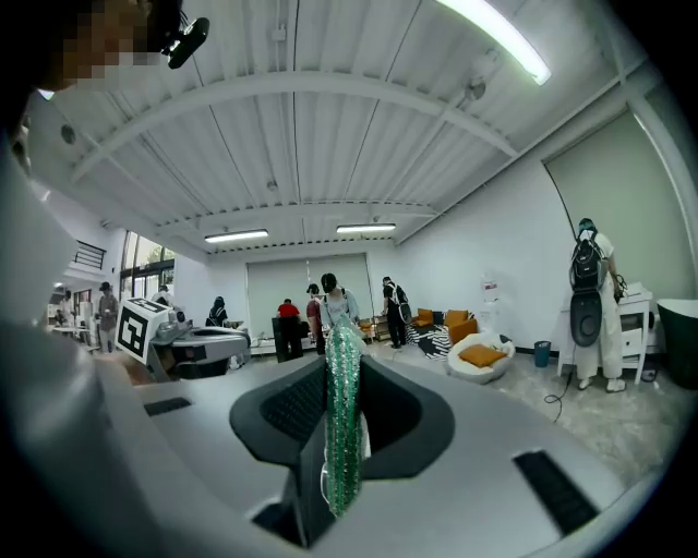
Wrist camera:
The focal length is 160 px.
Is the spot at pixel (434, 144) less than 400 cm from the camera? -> Yes
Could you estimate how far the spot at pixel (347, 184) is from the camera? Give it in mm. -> 2268 mm
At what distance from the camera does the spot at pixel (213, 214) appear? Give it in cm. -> 222.1 cm
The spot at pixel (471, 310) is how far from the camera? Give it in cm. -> 261.8 cm
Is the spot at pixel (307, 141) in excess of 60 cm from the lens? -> Yes
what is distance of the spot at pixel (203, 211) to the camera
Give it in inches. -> 81.8 in
